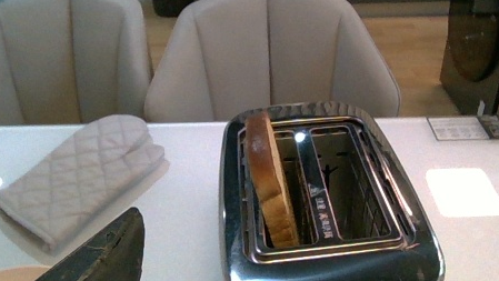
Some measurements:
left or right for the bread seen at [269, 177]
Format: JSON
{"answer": "left"}
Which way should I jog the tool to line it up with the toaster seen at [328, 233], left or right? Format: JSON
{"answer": "right"}
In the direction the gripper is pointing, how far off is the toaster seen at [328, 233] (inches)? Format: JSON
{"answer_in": 6.2}
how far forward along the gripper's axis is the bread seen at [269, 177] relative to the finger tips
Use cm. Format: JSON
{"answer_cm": 18.2}
